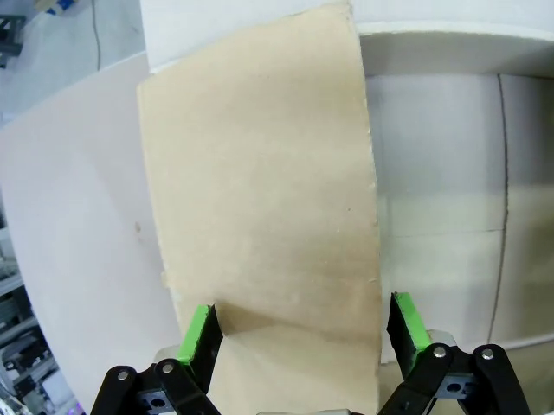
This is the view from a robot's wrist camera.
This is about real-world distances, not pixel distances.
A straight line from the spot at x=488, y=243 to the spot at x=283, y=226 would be 19.5 centimeters long.
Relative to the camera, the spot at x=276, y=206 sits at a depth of 11.6 centimeters.
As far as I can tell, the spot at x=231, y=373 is 15.8 centimeters from the camera.
